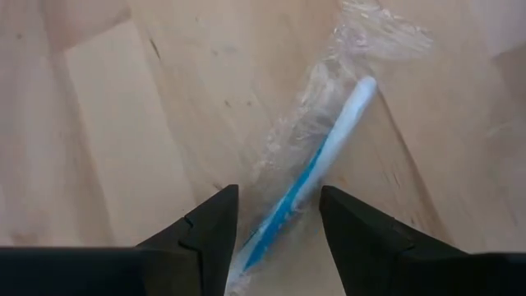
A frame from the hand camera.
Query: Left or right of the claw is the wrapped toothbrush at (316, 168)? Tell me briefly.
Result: Easy: right.
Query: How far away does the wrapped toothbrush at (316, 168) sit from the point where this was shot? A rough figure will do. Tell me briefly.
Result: About 4in.
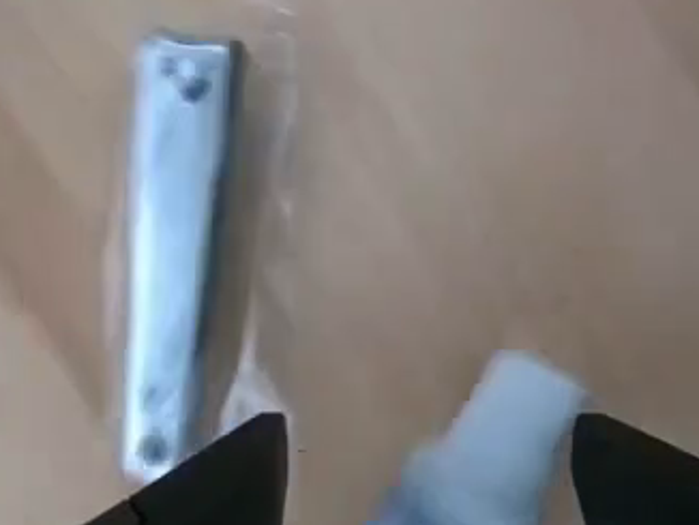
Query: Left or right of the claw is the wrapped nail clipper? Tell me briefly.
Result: Easy: left.
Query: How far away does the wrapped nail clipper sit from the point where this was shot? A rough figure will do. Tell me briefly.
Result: About 5in.
